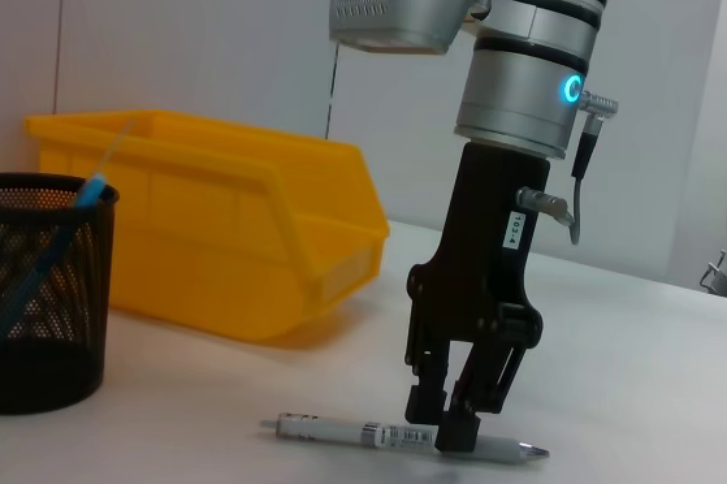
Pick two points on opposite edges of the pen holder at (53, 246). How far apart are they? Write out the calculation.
Physical size ≈ 12.6 cm
Opposite edges: (56, 176), (56, 407)
Apparent size = 407 - 176 = 231 px
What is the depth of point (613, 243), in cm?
84.3
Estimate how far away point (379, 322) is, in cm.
58.5
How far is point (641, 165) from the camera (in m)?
0.823
